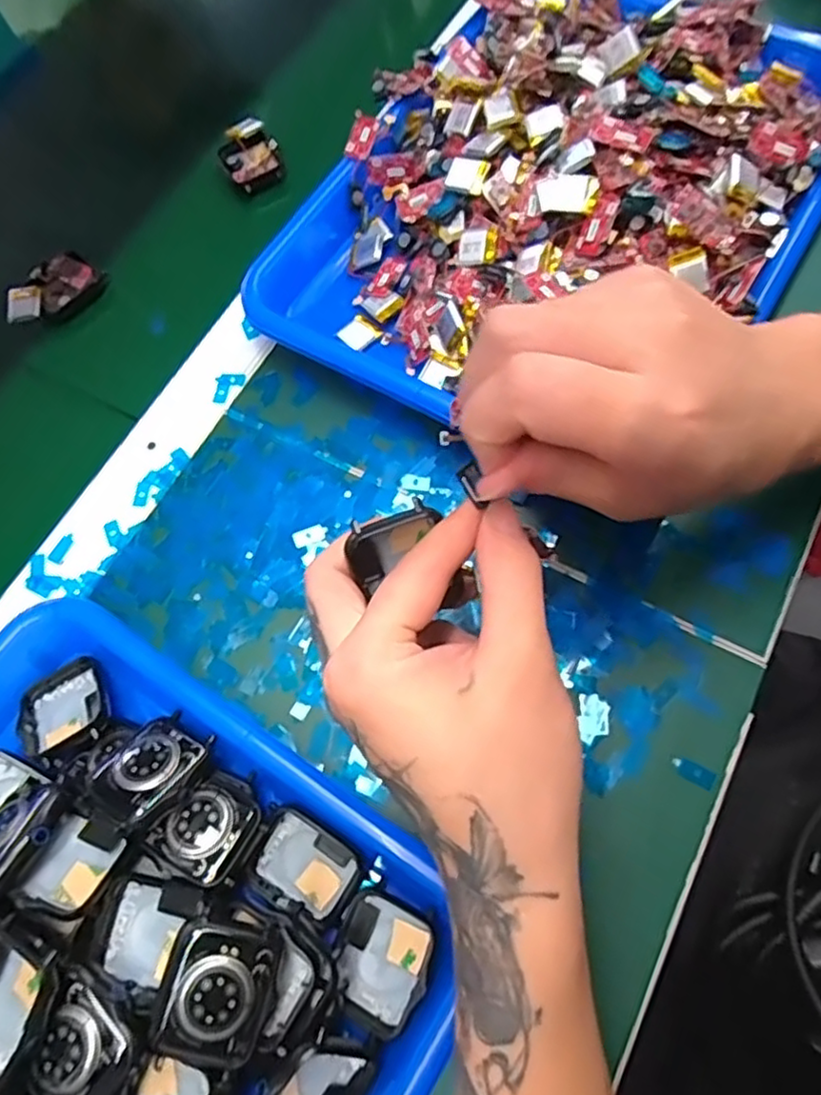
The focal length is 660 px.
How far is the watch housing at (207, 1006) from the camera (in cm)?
22.3
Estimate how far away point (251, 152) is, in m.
0.42
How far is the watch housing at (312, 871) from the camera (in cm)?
26.6
